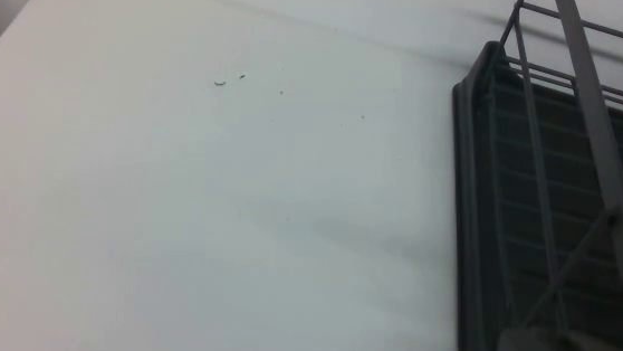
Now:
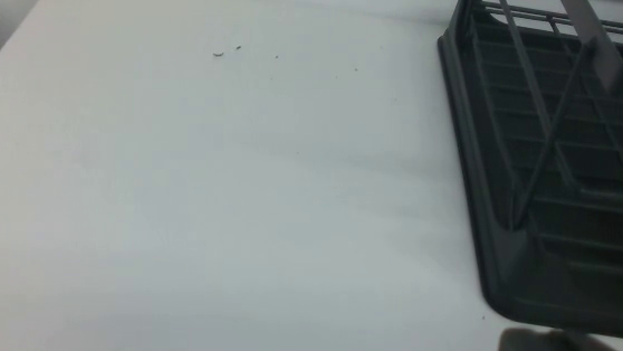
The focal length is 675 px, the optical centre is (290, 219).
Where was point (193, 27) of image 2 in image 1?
[199, 45]
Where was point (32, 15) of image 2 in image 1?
[26, 12]
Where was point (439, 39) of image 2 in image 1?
[455, 88]
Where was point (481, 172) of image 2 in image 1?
[477, 273]
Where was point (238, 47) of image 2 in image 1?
[242, 76]
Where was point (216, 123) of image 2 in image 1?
[207, 173]
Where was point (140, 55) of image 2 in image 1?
[136, 76]
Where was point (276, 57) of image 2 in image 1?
[282, 93]
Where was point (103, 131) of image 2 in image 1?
[84, 173]
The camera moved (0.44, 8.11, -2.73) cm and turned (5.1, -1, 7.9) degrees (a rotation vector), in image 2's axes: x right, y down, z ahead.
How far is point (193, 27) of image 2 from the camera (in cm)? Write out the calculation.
Match in image 1: (199, 45)
Lens distortion: small
With the camera's turn undone = (199, 45) rotated by (-5.1, 1, -7.9) degrees = (194, 121)
Shift in y = 121 − 27 = 94 px
Pixels from centre = 121 − 219 = -98 px
Depth = (focal length × move down − pixels from centre × move ahead) ÷ shift = (675 × 8.11 − (-98) × (-2.73)) ÷ 94 = (5474.25 − 267.54) ÷ 94 = 5206.71 ÷ 94 = 55.4 cm
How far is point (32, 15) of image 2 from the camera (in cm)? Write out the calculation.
Match in image 1: (26, 12)
Lens distortion: small
With the camera's turn undone = (26, 12) rotated by (-5.1, 1, -7.9) degrees = (24, 113)
Shift in y = 113 − 15 = 98 px
Pixels from centre = 113 − 219 = -106 px
Depth = (focal length × move down − pixels from centre × move ahead) ÷ shift = (675 × 8.11 − (-106) × (-2.73)) ÷ 98 = (5474.25 − 289.38) ÷ 98 = 5184.87 ÷ 98 = 52.9 cm
